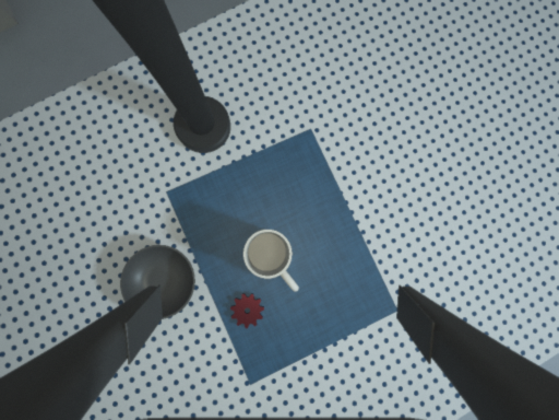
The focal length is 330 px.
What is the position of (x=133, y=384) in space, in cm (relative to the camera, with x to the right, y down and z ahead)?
(-22.1, 26.4, 49.5)

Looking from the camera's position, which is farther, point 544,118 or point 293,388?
point 544,118

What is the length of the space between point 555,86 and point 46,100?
2.844 feet

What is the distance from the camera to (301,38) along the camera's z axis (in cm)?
56.3

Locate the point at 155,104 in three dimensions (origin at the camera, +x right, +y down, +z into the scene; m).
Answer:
(-0.204, -0.174, 0.539)

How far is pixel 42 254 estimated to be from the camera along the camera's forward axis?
0.507 metres

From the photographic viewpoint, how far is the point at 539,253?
547mm

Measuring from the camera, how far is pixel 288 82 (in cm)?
55.4

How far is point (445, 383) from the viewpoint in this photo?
1.701ft

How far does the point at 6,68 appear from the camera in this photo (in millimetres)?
1402

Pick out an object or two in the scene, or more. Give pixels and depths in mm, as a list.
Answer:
- gear (242, 306): 506 mm
- mug (269, 256): 520 mm
- bowl (162, 272): 509 mm

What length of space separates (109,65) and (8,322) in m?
1.270

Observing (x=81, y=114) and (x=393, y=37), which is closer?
(x=81, y=114)

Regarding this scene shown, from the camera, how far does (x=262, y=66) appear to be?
555 millimetres

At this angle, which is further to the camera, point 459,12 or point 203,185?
point 459,12

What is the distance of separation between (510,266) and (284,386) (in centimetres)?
41.7

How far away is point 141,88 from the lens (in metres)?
0.541

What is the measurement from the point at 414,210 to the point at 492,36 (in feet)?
1.139
